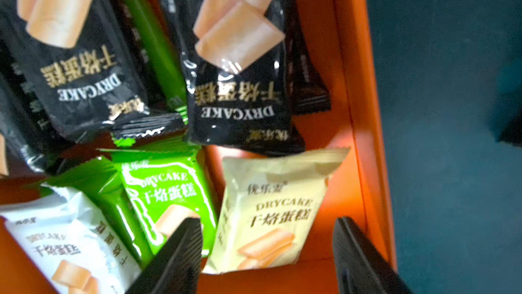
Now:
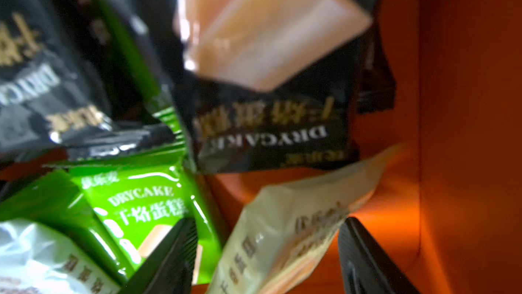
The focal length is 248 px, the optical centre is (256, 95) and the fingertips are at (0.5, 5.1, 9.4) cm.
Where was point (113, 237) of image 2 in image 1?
[135, 213]
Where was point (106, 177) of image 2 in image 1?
[140, 164]
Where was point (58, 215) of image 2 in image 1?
[95, 192]
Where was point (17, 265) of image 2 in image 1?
[65, 223]
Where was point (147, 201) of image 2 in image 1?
[167, 184]
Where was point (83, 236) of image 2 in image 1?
[110, 210]
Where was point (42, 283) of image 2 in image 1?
[80, 240]
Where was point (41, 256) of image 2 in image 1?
[82, 217]
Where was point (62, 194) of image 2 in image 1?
[100, 176]
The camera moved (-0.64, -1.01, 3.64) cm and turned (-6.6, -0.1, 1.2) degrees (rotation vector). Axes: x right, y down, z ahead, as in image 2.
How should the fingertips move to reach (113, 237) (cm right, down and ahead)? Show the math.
Same point in image 1: (135, 213)
Lens distortion: small
With the camera's turn undone = (135, 213) rotated by (6.6, 0.1, -1.2) degrees = (143, 182)
Parallax in y = 182 - 237 = -55 px
Pixels from centre = 182 - 95 = 87 px
Depth = (focal length × move down - pixels from centre × move ahead) / parallax = (248 × (-1.01) - 87 × 3.64) / (-55) = (-250.48 - 316.68) / (-55) = -567.16 / (-55) = 10.3 cm
Right of the camera ≈ -6.0 cm
Down from the camera ≈ 5.5 cm
From the fingertips = (right, down, depth) - fingertips = (-6.0, 5.5, 10.3) - (0.5, 5.1, 9.4) = (-6.5, 0.4, 0.9) cm
Would the fingertips close on that exact spot? no
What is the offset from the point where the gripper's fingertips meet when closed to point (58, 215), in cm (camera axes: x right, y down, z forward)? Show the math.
Same point in image 1: (95, 192)
Lens distortion: small
With the camera's turn undone = (95, 192) rotated by (6.6, 0.1, -1.2) degrees = (103, 163)
Parallax in y = 163 - 215 = -52 px
Pixels from centre = 163 - 95 = 68 px
Depth = (focal length × move down - pixels from centre × move ahead) / parallax = (248 × (-1.01) - 68 × 3.64) / (-52) = (-250.48 - 247.52) / (-52) = -498 / (-52) = 9.6 cm
Right of the camera ≈ -7.7 cm
Down from the camera ≈ 4.3 cm
From the fingertips = (right, down, depth) - fingertips = (-7.7, 4.3, 9.6) - (0.5, 5.1, 9.4) = (-8.2, -0.8, 0.2) cm
Would the fingertips close on that exact spot? no
